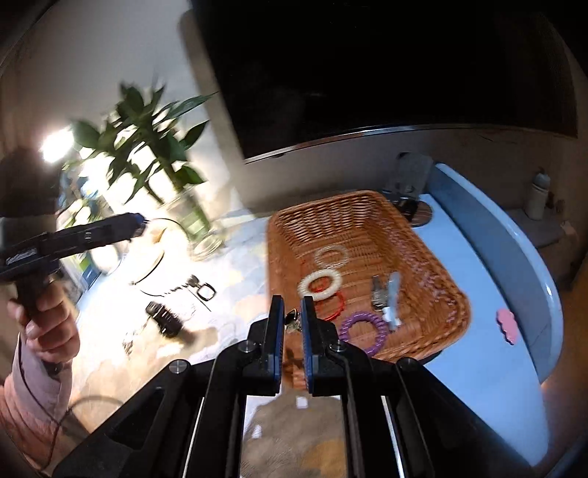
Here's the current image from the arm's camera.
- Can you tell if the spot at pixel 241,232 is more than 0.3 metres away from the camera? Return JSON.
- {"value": true}
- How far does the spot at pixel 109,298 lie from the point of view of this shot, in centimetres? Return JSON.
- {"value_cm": 47.2}
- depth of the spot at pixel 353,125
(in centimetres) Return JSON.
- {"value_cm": 32.7}
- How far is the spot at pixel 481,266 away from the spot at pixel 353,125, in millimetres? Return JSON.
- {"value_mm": 301}
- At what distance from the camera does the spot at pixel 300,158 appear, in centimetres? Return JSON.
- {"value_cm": 47.3}
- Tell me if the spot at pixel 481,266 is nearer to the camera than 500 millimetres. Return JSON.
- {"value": true}
